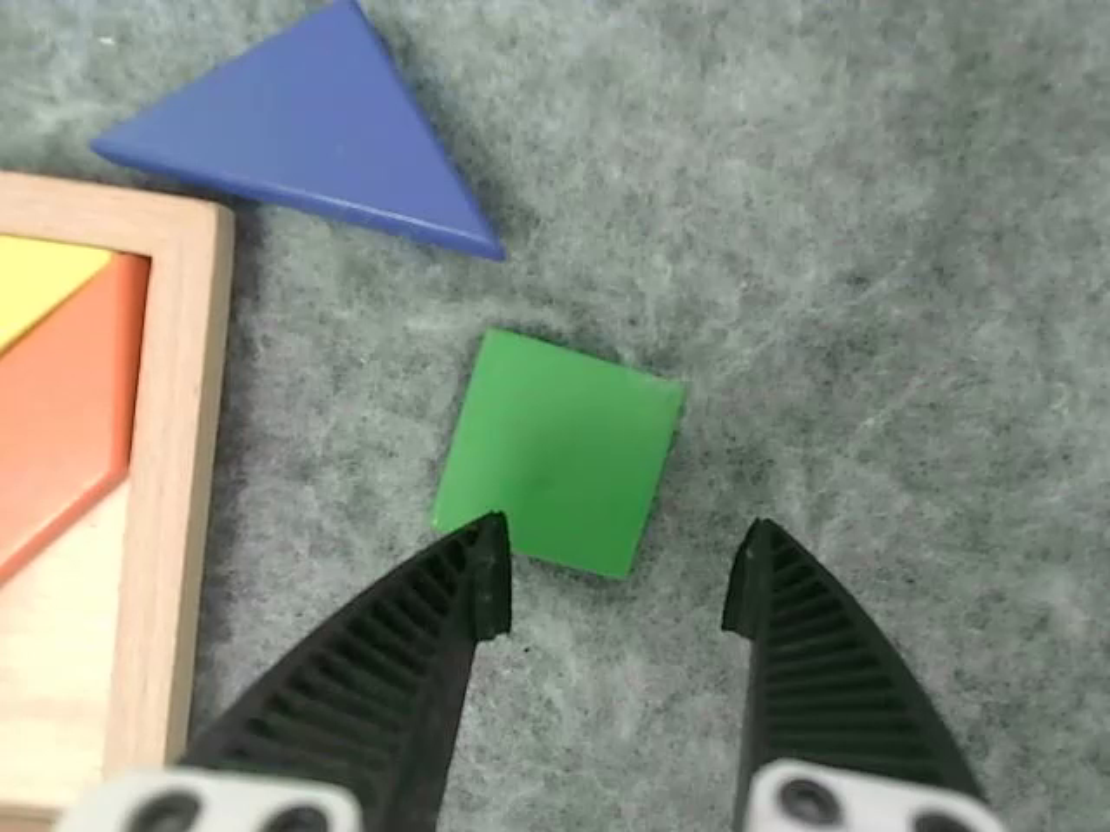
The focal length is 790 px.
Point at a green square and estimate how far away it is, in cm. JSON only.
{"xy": [559, 453], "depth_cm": 13.9}
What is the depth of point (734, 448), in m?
0.149
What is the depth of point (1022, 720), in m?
0.154
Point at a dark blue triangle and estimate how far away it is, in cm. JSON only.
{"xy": [313, 127], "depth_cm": 13.2}
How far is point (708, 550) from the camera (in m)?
0.150
